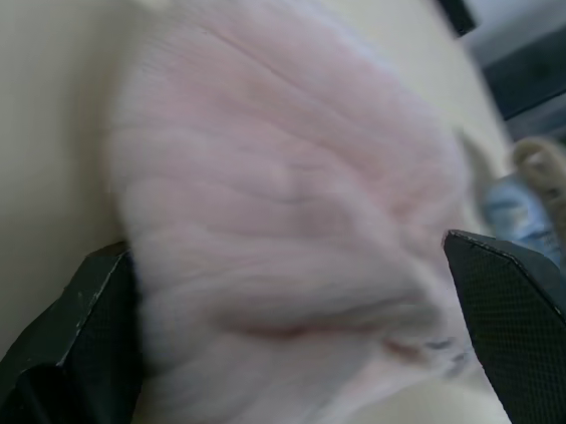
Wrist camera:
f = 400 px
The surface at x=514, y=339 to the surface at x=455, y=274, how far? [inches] 1.0 in
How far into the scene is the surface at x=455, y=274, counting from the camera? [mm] 95 mm
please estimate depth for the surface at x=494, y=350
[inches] 3.1 in
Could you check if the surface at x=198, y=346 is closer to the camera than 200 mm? yes
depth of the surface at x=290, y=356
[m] 0.080 m
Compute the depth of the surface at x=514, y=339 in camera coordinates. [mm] 72 mm
